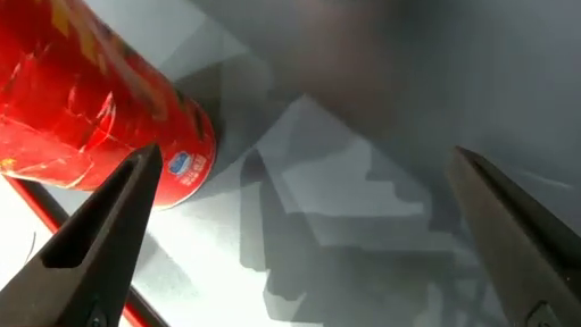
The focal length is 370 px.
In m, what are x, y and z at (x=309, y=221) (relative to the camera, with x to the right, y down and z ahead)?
(0.010, 0.032, 0.203)

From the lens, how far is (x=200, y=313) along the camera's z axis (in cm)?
19.6

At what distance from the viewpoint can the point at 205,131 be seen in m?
0.200

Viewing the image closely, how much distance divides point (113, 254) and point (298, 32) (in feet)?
0.613

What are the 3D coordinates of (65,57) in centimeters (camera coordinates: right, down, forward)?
(-6.1, -2.9, 9.9)

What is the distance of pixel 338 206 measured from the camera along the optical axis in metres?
0.203

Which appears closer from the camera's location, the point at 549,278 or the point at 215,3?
the point at 549,278

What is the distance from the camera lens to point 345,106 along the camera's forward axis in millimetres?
218

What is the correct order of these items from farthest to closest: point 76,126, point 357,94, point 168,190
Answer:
1. point 357,94
2. point 168,190
3. point 76,126

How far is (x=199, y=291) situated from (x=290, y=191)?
73 millimetres

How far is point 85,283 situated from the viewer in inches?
2.83

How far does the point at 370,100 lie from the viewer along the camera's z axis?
217mm

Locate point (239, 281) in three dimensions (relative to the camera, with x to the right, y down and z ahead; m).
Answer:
(-0.028, 0.063, 0.198)

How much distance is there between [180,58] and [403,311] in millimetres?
197

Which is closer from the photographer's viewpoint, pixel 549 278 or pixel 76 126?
pixel 549 278

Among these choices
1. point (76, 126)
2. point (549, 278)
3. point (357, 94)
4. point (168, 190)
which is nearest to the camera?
point (549, 278)

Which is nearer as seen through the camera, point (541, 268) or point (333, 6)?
point (541, 268)

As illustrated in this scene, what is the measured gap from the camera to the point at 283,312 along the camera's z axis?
19.2cm

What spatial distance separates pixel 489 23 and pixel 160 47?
0.202 metres

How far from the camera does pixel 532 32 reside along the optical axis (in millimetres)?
218

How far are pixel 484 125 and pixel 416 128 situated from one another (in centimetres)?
3.7

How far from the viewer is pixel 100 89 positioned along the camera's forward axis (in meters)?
0.114
